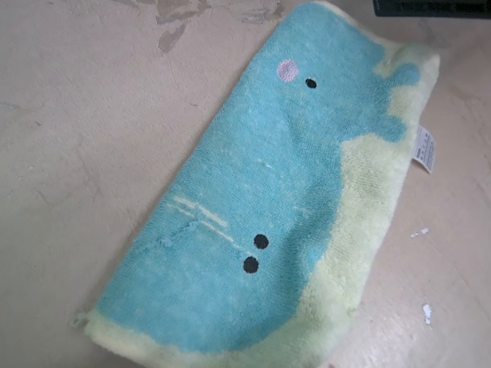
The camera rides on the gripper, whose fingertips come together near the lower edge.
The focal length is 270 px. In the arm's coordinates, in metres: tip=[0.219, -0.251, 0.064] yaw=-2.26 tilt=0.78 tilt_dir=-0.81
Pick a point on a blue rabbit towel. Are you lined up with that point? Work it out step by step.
Blue rabbit towel: pixel (230, 300)
Going straight down, the gripper lands at: (258, 350)
Gap right in the picture ≈ -0.015 m
Gap up in the picture ≈ 0.021 m
Picture right, in the arm's axes = (cos(yaw), sin(yaw)) = (cos(-2.26), sin(-2.26)) = (-0.636, -0.772)
Picture up, in the arm's axes = (-sin(yaw), cos(yaw)) = (0.772, -0.636)
Move = gap right × picture right + gap up × picture up = -0.015 × (-0.636, -0.772) + 0.021 × (0.772, -0.636) = (0.026, -0.002) m
Target = tip + move = (0.219, -0.251) + (0.026, -0.002) = (0.245, -0.253) m
Distance to move = √(0.026² + (-0.002)²) = 0.026 m
Lined up (within 0.02 m)? 0.026 ≥ 0.02, so no
